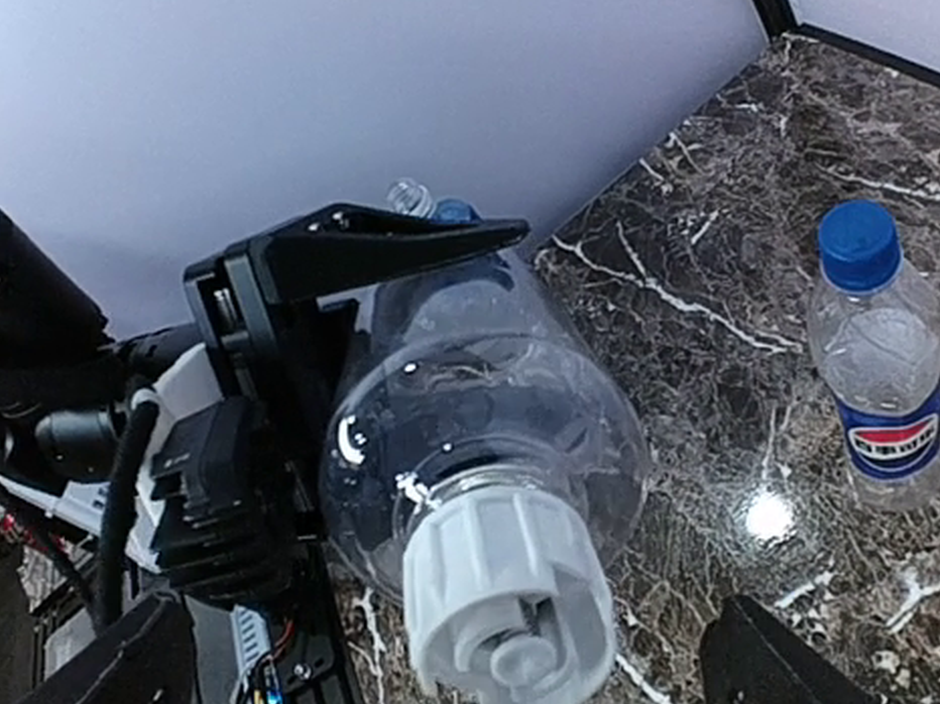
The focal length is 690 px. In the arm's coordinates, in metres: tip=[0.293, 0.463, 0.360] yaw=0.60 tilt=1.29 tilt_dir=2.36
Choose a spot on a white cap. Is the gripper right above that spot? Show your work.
White cap: pixel (511, 620)
Where the gripper would land: (451, 640)
Offset right in the image ≈ 0.011 m
Offset up in the image ≈ 0.001 m
Image right, in the arm's axes = (cos(yaw), sin(yaw)) = (cos(0.60), sin(0.60)) = (0.825, 0.565)
Image up, in the arm's axes = (-sin(yaw), cos(yaw)) = (-0.565, 0.825)
Move = offset right × image right + offset up × image up = 0.011 × (0.825, 0.565) + 0.001 × (-0.565, 0.825) = (0.009, 0.007) m
Goal = tip + move = (0.293, 0.463) + (0.009, 0.007) = (0.302, 0.470) m
Distance to move = √(0.009² + 0.007²) = 0.011 m
Lined up (within 0.02 m)? 0.011 < 0.02, so yes
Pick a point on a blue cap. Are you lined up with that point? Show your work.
Blue cap: pixel (860, 249)
Where the gripper would land: (451, 640)
Offset right in the image ≈ 0.099 m
Offset up in the image ≈ 0.130 m
Image right, in the arm's axes = (cos(yaw), sin(yaw)) = (cos(0.60), sin(0.60)) = (0.825, 0.565)
Image up, in the arm's axes = (-sin(yaw), cos(yaw)) = (-0.565, 0.825)
Move = offset right × image right + offset up × image up = 0.099 × (0.825, 0.565) + 0.130 × (-0.565, 0.825) = (0.008, 0.163) m
Goal = tip + move = (0.293, 0.463) + (0.008, 0.163) = (0.301, 0.626) m
Distance to move = √(0.008² + 0.163²) = 0.163 m
Lined up (within 0.02 m)? 0.163 ≥ 0.02, so no
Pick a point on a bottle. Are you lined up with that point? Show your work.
Bottle: pixel (878, 323)
Where the gripper would land: (451, 640)
Offset right in the image ≈ 0.097 m
Offset up in the image ≈ 0.121 m
Image right, in the arm's axes = (cos(yaw), sin(yaw)) = (cos(0.60), sin(0.60)) = (0.825, 0.565)
Image up, in the arm's axes = (-sin(yaw), cos(yaw)) = (-0.565, 0.825)
Move = offset right × image right + offset up × image up = 0.097 × (0.825, 0.565) + 0.121 × (-0.565, 0.825) = (0.012, 0.155) m
Goal = tip + move = (0.293, 0.463) + (0.012, 0.155) = (0.305, 0.618) m
Distance to move = √(0.012² + 0.155²) = 0.155 m
Lined up (within 0.02 m)? 0.155 ≥ 0.02, so no
